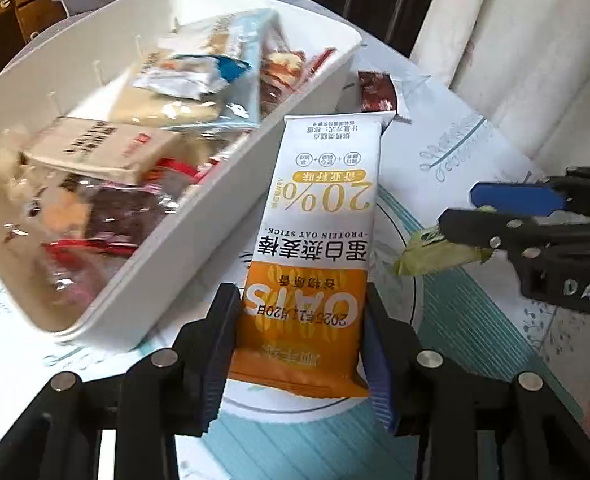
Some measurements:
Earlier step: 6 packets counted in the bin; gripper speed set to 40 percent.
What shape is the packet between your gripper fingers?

It is a long, flat rectangle.

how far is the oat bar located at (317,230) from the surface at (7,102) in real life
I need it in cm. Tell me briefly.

It comes to 30.5 centimetres.

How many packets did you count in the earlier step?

6 packets

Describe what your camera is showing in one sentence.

Black gripper fingers are around an orange and white packaged snack above a patterned tablecloth, next to a white bin full of wrapped items, with another gripper at the right near a small green packet.

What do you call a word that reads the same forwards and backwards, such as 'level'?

A word like that is called a palindrome.

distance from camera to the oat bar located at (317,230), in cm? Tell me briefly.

Around 12.1 centimetres.

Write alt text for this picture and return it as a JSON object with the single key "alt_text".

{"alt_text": "Robot gripper at an orange and white snack packet beside a white container of wrapped snacks on a patterned tablecloth"}

